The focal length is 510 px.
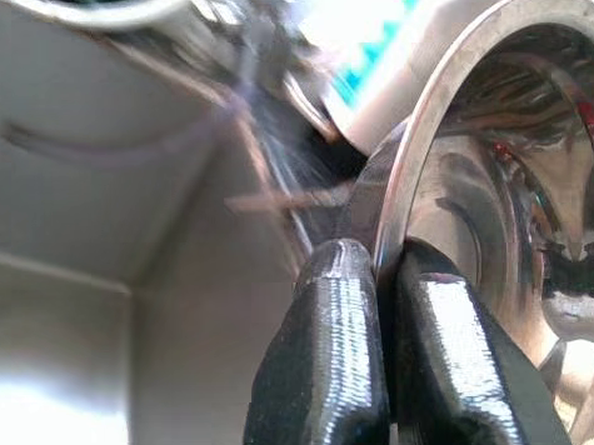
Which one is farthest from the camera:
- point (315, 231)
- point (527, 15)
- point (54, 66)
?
point (54, 66)

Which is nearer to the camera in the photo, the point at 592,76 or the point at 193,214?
the point at 592,76

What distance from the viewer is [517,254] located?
175mm

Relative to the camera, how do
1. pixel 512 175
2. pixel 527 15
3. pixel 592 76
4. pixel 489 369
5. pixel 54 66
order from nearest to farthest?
pixel 489 369, pixel 527 15, pixel 592 76, pixel 512 175, pixel 54 66

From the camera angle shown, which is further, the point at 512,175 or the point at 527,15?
the point at 512,175

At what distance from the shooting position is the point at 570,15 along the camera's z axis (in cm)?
11.8

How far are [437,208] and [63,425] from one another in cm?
33.5

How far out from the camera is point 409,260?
8.3cm

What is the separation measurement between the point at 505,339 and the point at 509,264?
0.398 feet

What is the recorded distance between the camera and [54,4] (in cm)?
33.7

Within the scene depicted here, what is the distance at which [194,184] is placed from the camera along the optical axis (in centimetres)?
42.9

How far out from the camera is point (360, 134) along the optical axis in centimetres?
37.8

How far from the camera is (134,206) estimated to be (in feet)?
1.454

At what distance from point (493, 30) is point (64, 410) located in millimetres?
391

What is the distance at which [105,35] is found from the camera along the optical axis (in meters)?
0.362

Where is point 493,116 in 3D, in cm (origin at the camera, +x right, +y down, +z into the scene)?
(6.3, -3.4, 15.4)

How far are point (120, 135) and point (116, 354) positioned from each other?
18.3 cm

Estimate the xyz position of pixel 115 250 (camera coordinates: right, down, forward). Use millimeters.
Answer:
(-165, 25, 465)

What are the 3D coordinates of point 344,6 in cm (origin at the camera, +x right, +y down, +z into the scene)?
(4.0, -18.2, 41.3)

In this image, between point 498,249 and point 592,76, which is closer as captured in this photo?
point 592,76

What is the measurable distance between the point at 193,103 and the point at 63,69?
9.4cm

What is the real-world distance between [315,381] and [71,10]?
1.180 feet

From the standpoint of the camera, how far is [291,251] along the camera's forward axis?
0.884 feet
